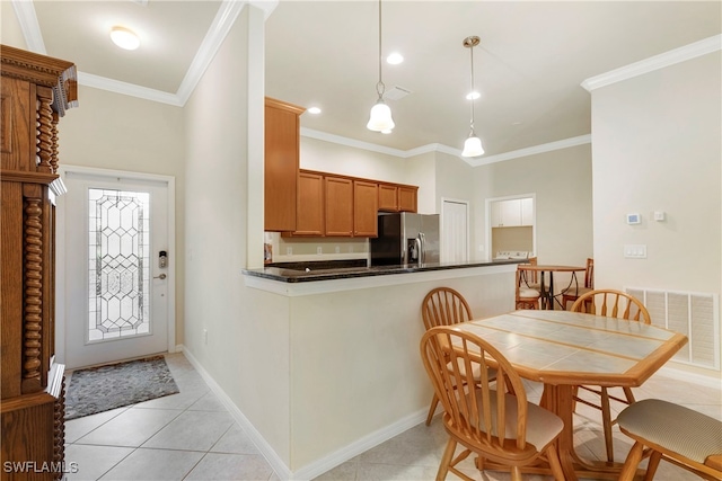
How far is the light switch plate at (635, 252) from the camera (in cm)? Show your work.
Edge pixels: (623, 251), (647, 251)
Physical span ≈ 23.1 cm
Span in pixels = 647 - 623 = 24 px
Focal length ≈ 320 px
Depth = focal length * physical span / span in pixels = 320 * 23.1 / 24 = 308.0 cm
